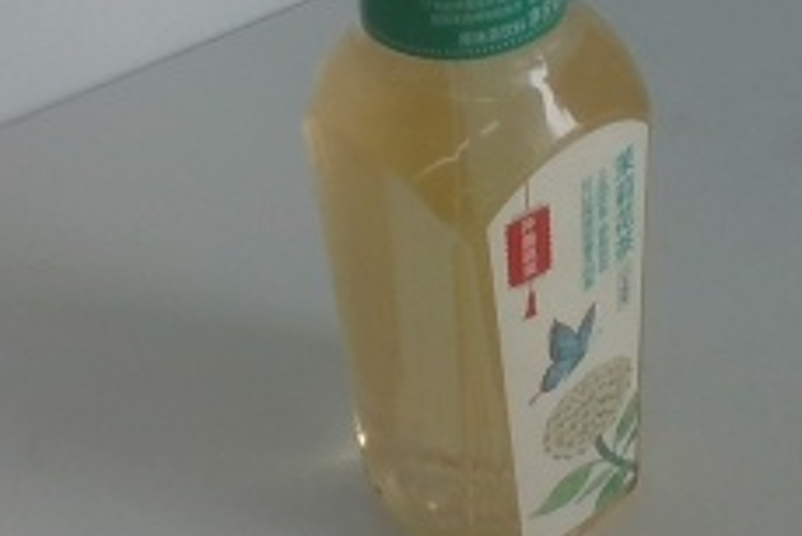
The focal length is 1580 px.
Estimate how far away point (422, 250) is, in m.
0.312
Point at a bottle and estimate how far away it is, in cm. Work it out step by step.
Pixel: (485, 103)
Edges: (309, 151), (647, 94)
Apparent size = sqrt((647 - 309)**2 + (151 - 94)**2) = 343 px
Actual size ~ 6.8 cm
Depth = focal length * actual size / apparent size = 1580 * 6.8 / 343 = 31.3 cm
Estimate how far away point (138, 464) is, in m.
0.431
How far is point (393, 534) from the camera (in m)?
0.406
